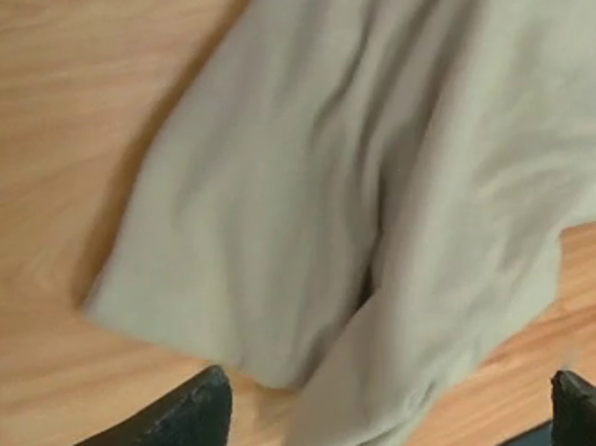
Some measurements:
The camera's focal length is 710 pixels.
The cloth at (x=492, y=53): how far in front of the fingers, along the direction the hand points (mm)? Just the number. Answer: 148
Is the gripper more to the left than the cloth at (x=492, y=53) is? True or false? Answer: True
